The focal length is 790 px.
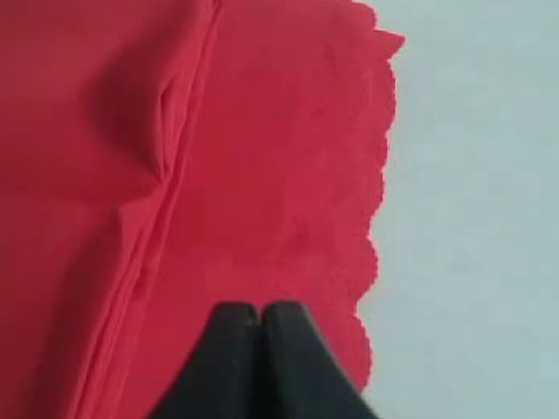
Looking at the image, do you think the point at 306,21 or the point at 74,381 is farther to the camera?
the point at 306,21

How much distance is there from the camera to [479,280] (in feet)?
0.996

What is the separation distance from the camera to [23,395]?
0.255 metres

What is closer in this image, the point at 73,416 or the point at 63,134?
the point at 73,416

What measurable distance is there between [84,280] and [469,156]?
16.3cm

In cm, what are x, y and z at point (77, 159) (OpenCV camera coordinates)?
(-7.7, -1.9, 29.9)

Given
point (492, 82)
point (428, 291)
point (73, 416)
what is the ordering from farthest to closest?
point (492, 82), point (428, 291), point (73, 416)

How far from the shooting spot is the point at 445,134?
0.333 meters

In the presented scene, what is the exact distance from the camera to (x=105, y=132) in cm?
30.2

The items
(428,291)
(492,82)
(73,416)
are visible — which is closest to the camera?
(73,416)

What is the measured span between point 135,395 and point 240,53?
146 millimetres

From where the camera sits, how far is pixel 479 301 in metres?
0.300

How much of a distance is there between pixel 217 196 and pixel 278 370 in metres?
0.210

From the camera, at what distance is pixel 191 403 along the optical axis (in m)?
0.088

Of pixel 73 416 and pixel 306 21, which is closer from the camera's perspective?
pixel 73 416

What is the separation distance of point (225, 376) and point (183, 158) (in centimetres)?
22.0

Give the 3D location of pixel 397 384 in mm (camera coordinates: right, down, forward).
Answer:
(40, 60, 281)

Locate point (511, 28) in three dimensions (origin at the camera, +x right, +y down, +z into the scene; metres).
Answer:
(0.108, -0.085, 0.367)

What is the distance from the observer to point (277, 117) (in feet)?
1.053

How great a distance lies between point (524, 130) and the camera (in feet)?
1.115

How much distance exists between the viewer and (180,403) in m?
0.088

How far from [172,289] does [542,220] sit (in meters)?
0.148
